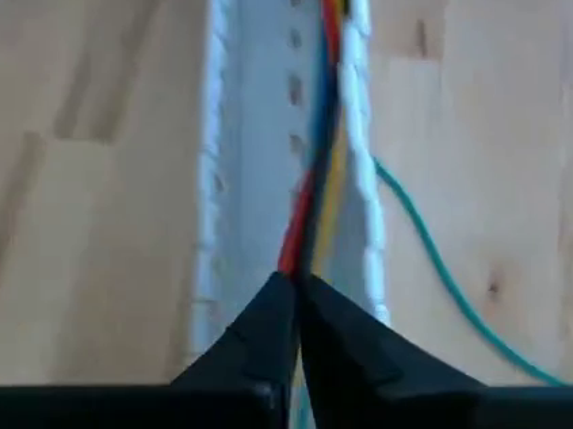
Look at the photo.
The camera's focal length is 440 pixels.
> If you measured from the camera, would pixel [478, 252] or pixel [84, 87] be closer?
pixel [478, 252]
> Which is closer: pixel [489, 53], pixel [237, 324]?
pixel [237, 324]
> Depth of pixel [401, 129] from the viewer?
6.9 inches
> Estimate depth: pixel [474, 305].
6.1 inches
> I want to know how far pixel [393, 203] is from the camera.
6.5 inches
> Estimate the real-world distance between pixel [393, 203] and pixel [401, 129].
1.2 inches
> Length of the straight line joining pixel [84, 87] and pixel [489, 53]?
6.7 inches
